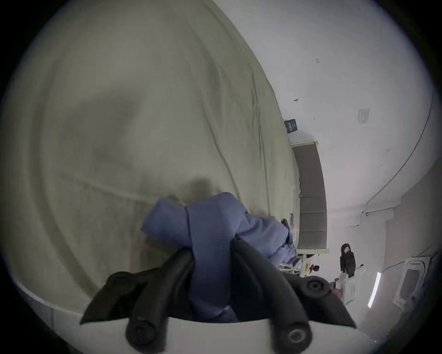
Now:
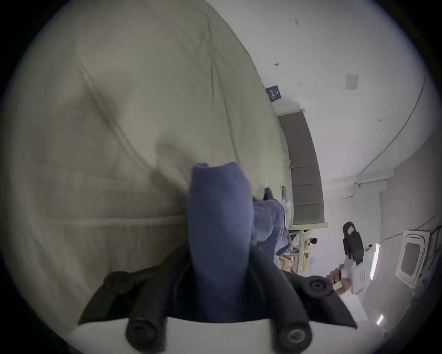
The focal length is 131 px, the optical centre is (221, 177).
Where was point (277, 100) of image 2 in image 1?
[293, 132]
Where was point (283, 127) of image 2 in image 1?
[296, 157]
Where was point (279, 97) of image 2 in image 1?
[295, 129]
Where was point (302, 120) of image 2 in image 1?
[314, 152]
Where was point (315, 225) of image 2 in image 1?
[318, 251]
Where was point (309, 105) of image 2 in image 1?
[322, 137]
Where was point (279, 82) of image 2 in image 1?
[297, 116]
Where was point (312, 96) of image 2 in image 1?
[326, 129]
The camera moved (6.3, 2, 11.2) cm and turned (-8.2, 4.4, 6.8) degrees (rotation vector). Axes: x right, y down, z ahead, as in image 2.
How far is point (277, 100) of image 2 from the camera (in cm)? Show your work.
In image 1: (293, 132)
Lens distortion: too large to triangulate
Estimated depth ~ 112.5 cm
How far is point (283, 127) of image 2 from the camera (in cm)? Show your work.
In image 1: (296, 157)
Lens distortion: too large to triangulate
Estimated depth ~ 117.3 cm
